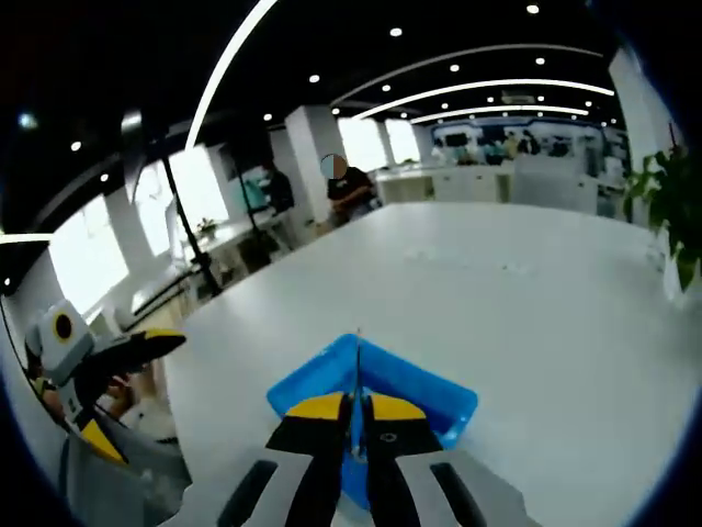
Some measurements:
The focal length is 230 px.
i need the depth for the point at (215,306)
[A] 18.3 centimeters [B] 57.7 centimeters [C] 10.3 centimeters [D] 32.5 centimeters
B
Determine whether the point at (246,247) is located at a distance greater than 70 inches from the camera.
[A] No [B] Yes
B
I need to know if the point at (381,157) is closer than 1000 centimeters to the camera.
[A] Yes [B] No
A
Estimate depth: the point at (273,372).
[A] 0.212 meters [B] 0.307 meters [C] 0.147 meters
B
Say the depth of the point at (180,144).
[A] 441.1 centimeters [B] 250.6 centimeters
B
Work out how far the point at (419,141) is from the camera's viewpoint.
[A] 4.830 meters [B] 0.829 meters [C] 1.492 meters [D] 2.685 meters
A
